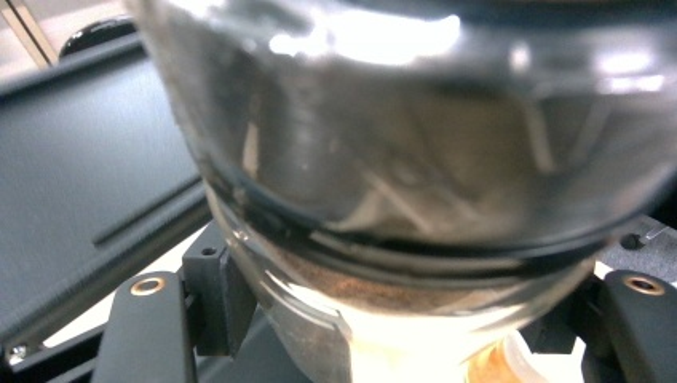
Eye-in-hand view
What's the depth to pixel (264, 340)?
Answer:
14.7 in
